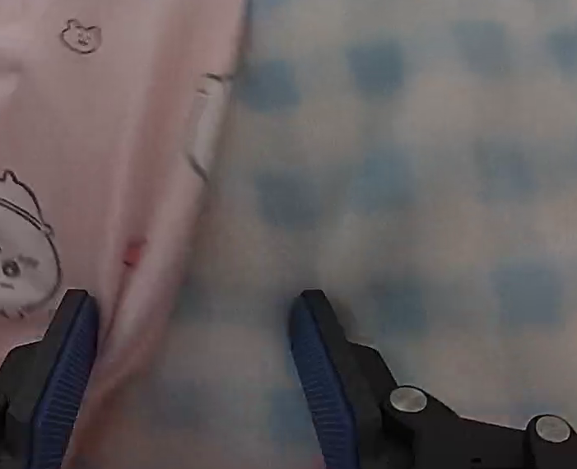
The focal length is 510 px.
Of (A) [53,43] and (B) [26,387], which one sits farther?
(A) [53,43]

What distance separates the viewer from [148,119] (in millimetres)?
120

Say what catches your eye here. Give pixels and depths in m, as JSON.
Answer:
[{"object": "blanket", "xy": [565, 132], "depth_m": 0.107}]

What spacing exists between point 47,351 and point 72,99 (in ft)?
0.226

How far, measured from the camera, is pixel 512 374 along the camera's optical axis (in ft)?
0.332

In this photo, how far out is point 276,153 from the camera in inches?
4.69

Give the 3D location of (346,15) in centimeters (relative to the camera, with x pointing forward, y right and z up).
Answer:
(12.4, 1.7, 5.6)

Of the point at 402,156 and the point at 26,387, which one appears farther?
the point at 402,156

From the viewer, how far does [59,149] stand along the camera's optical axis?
0.119 m

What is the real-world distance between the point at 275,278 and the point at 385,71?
56 mm

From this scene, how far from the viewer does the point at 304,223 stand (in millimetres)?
116

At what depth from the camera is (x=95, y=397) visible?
0.110m

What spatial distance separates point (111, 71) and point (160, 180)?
0.112 feet

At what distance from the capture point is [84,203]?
0.117m

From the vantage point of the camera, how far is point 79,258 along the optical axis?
0.116m

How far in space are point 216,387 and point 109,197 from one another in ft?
0.170

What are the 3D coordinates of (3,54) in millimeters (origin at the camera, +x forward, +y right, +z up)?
(125, -82, 52)

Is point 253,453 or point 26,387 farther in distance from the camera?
point 253,453
